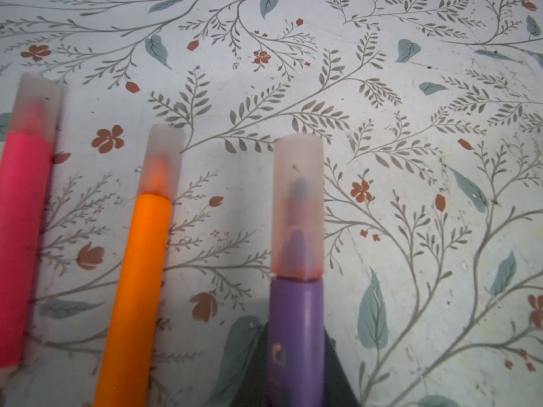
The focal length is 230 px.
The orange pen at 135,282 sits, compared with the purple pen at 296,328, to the left in the photo.
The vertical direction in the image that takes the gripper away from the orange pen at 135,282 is down.
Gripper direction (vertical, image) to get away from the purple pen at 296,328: down.
